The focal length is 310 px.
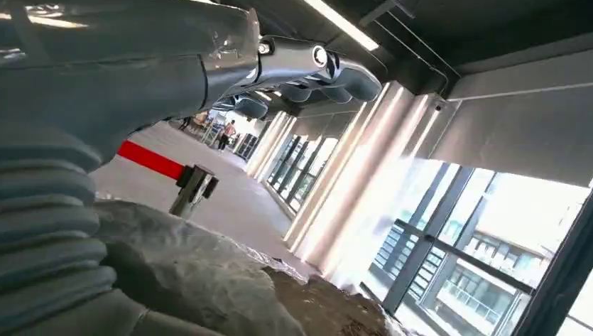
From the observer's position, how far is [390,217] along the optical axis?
3.190 meters

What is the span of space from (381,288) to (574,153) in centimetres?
198.3

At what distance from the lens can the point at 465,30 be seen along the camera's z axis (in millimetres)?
2881

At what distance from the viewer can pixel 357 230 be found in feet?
10.089

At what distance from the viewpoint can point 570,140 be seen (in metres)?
2.061

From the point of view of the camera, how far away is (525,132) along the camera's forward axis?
2359 millimetres

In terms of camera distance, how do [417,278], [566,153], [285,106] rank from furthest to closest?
[285,106]
[417,278]
[566,153]

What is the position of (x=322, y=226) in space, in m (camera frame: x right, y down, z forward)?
(0.280, 0.642, 3.307)

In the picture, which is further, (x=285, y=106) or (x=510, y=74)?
(x=285, y=106)

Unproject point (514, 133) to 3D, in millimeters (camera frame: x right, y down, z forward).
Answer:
(1788, -285, 2433)

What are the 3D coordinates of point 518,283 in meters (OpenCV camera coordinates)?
(1.584, 0.820, 2.108)

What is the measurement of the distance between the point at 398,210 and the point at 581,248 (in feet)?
5.069

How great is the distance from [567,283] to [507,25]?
2.140 m

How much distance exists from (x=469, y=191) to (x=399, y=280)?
41.96 inches

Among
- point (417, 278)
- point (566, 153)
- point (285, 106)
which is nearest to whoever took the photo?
point (566, 153)

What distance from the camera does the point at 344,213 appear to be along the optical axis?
3.347 m

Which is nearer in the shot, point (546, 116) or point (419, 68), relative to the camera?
point (546, 116)

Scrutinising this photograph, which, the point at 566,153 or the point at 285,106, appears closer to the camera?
the point at 566,153

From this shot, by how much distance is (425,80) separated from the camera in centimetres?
328.9

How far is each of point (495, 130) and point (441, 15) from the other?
3.904 feet

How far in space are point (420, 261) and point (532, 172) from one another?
1191mm

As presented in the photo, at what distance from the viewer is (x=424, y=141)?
3.131 metres

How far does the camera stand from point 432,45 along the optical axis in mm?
3206
